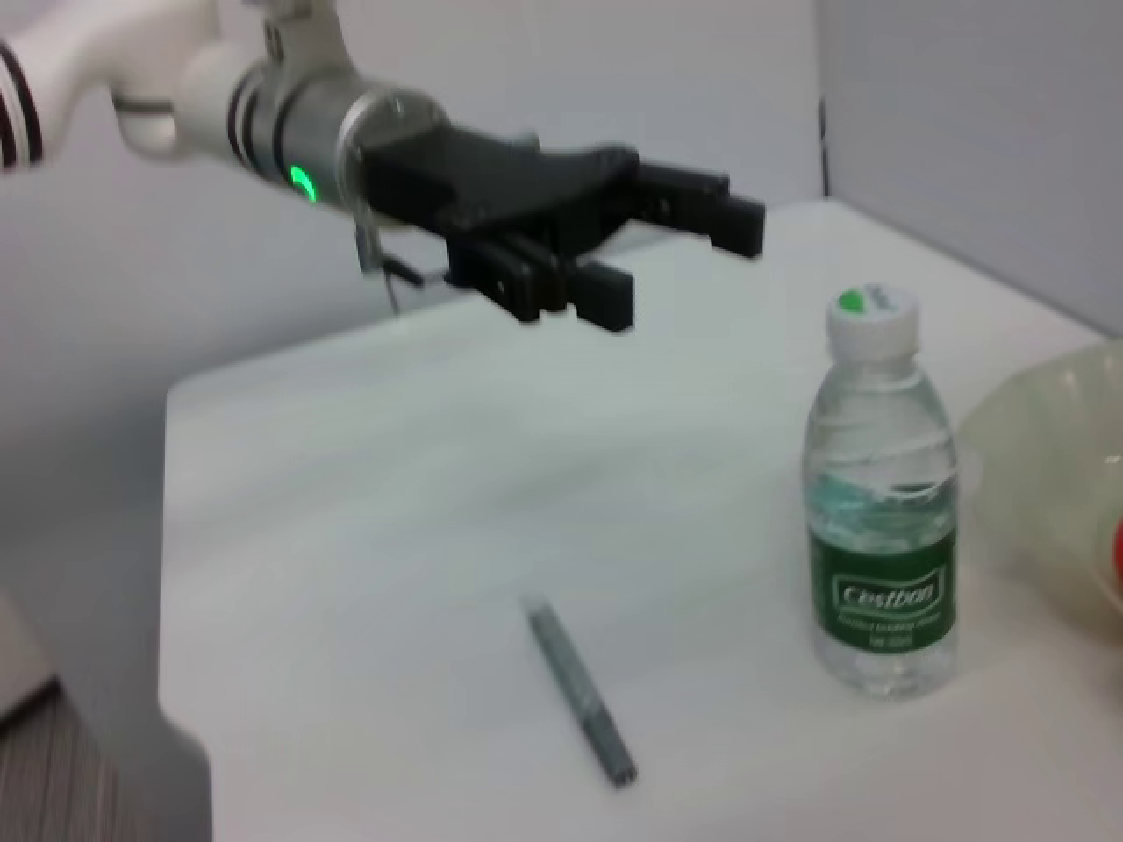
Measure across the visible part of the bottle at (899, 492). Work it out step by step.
True size: about 5.7 cm
Edge pixels: (804, 492), (957, 492)
Apparent size = 957 - 804 = 153 px
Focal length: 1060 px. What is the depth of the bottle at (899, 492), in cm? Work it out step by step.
Depth = focal length * true size / apparent size = 1060 * 5.7 / 153 = 39.5 cm
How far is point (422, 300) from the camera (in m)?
0.92
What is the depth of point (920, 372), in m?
0.40
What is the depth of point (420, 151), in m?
0.42
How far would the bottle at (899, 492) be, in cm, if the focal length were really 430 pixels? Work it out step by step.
Depth = focal length * true size / apparent size = 430 * 5.7 / 153 = 16.0 cm
